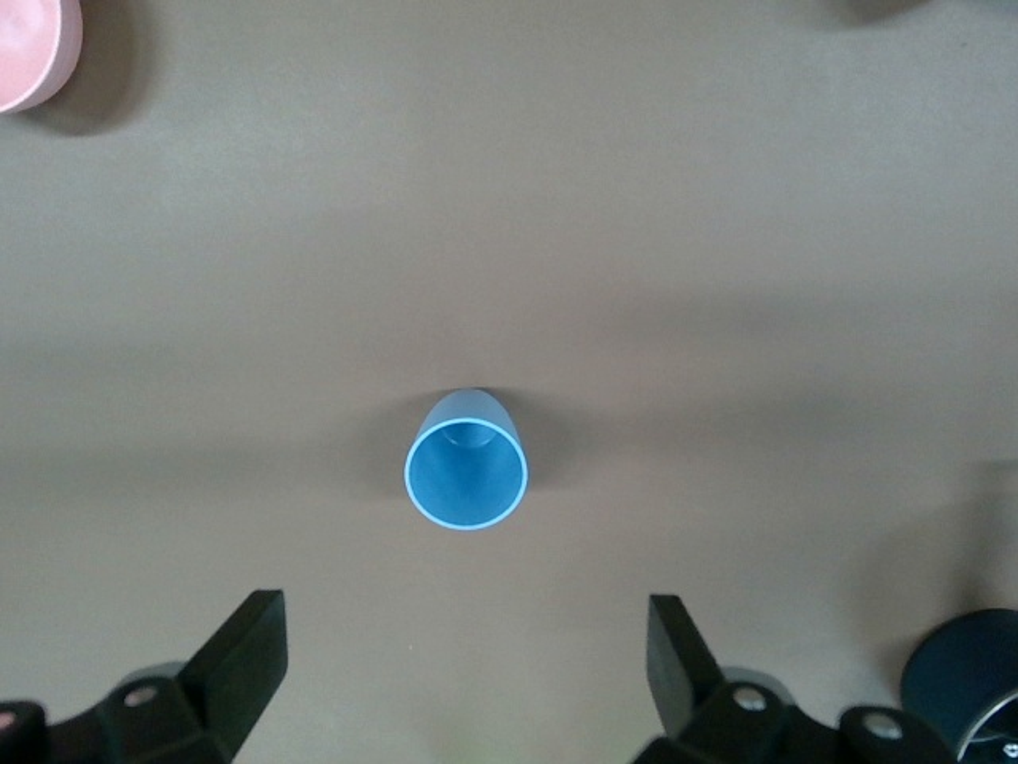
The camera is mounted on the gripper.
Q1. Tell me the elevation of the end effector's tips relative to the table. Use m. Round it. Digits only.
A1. 0.33

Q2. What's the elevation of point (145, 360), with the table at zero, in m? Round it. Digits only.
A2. 0.00

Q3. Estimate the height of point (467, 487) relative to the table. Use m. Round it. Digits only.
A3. 0.06

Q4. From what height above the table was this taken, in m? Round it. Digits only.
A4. 0.47

